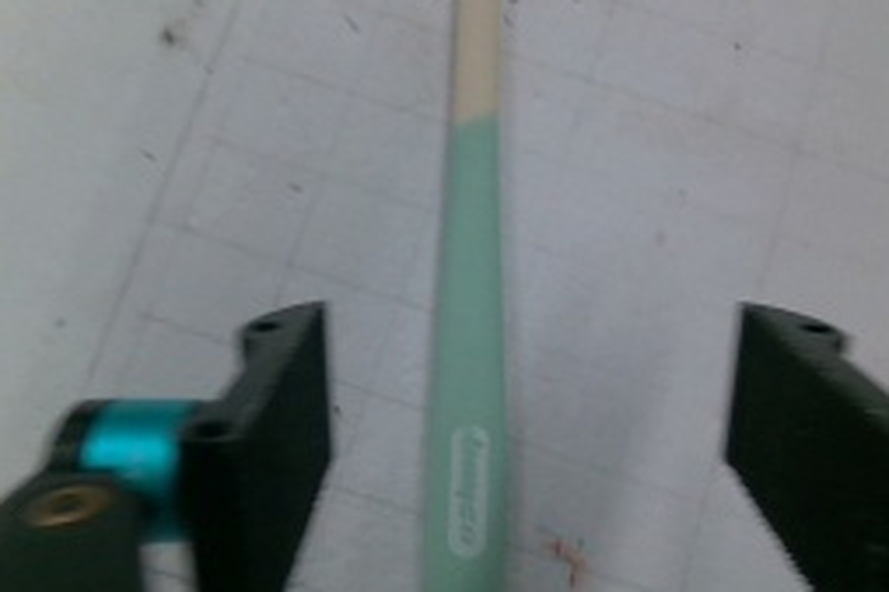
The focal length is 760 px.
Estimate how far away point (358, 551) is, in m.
0.149
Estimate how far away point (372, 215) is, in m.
0.159
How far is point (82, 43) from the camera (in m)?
0.163
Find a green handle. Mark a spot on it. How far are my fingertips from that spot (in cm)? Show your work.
Where the fingertips would meet: pixel (523, 372), depth ≈ 11.4 cm
Green handle: pixel (467, 425), depth ≈ 15.0 cm
Ahead = object depth − fingertip depth = 15.0 − 11.4 = 3.6 cm
Right of the fingertips ≈ -0.8 cm
Down from the fingertips ≈ 1.3 cm
Distance = √(ahead² + right² + down²) = √(3.6² + (-0.8)² + 1.3²) = 3.9 cm
